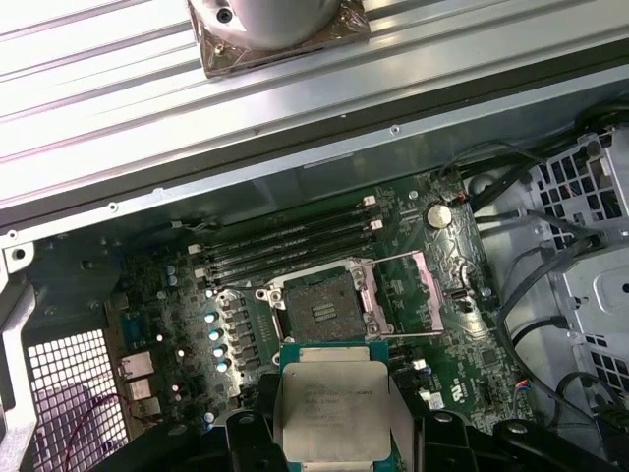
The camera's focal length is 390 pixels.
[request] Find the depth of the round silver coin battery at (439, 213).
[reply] Roughly 32.4 centimetres
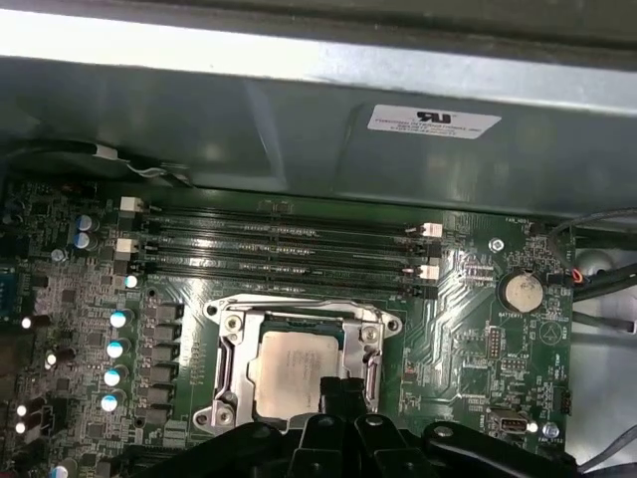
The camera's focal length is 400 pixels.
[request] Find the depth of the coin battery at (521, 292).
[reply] Roughly 20.2 centimetres
